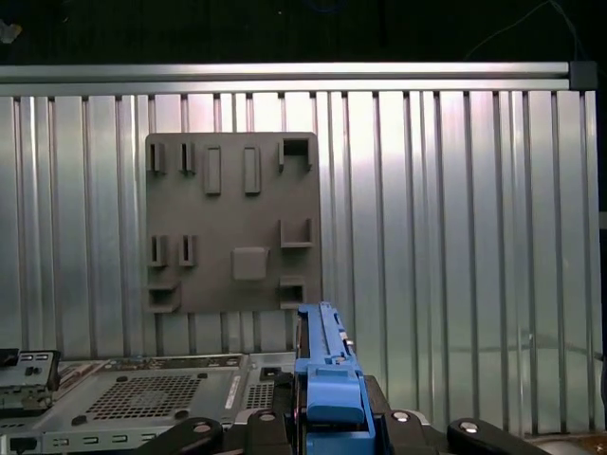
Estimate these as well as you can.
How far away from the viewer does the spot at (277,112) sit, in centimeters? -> Depth: 46.6 cm.
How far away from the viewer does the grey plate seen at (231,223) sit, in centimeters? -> Depth: 45.2 cm.
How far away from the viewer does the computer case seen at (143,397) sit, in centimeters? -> Depth: 33.8 cm.
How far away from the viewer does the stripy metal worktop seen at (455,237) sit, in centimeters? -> Depth: 48.1 cm.
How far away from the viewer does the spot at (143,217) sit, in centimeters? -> Depth: 45.5 cm.
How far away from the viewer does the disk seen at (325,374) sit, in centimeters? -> Depth: 12.6 cm.
